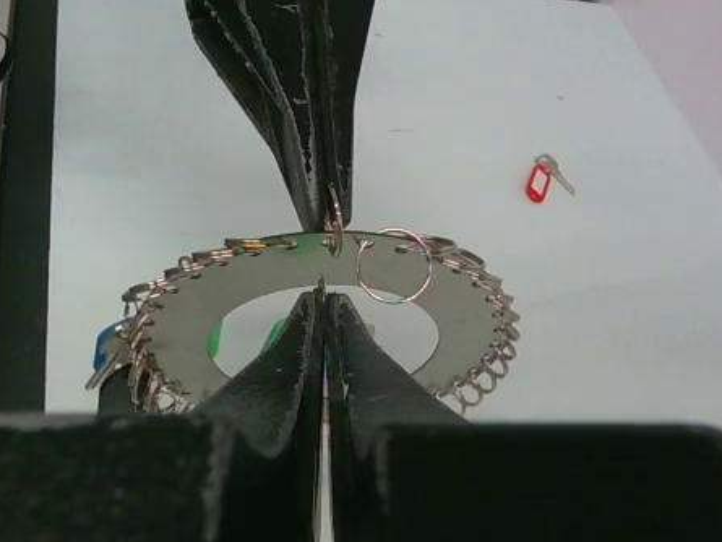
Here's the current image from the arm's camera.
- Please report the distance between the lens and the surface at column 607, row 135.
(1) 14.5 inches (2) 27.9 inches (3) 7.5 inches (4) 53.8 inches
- 2
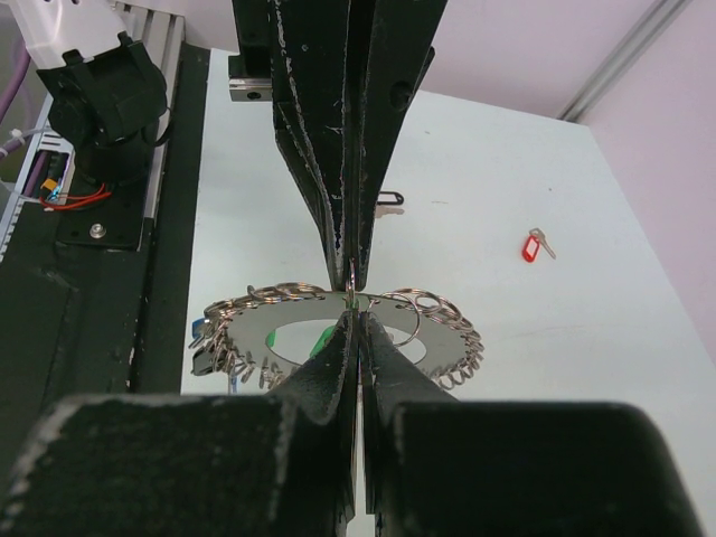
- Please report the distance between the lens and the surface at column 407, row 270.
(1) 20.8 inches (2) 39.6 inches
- 1
